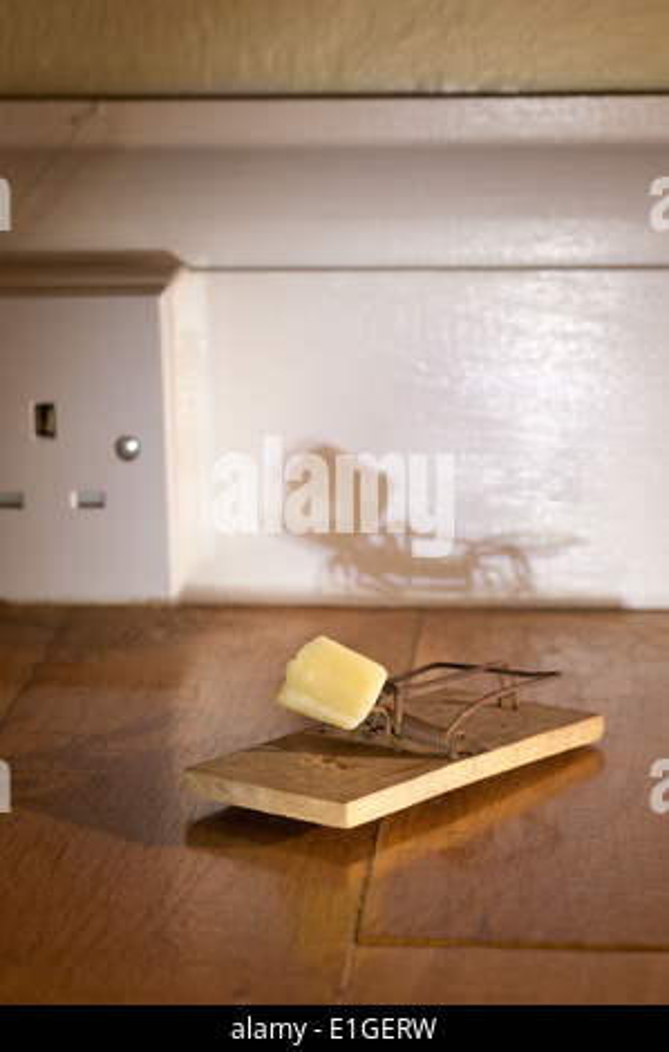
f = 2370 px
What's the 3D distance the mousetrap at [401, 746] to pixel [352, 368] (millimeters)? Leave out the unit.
193
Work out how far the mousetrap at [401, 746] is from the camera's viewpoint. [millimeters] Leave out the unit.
520
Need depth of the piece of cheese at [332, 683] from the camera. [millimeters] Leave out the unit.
521
